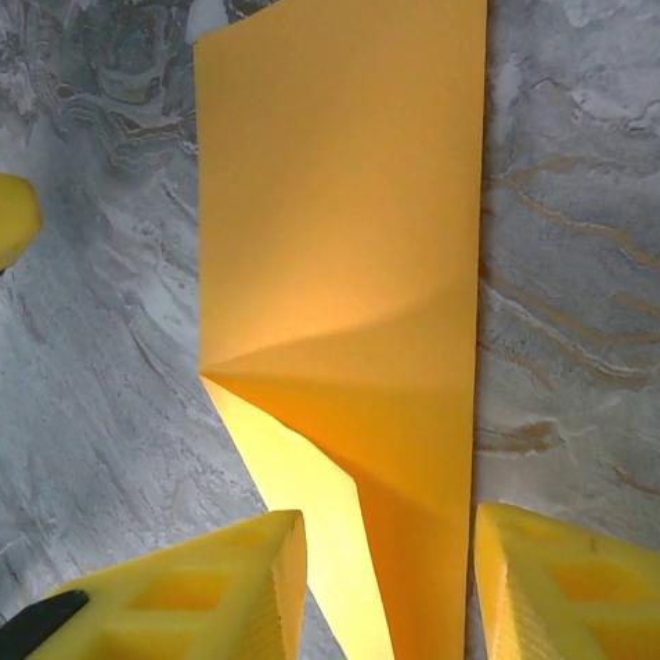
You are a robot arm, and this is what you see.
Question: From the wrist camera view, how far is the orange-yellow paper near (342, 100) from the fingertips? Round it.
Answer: 10 cm

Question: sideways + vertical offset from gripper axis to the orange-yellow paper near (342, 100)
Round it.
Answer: 1 cm left; 7 cm up

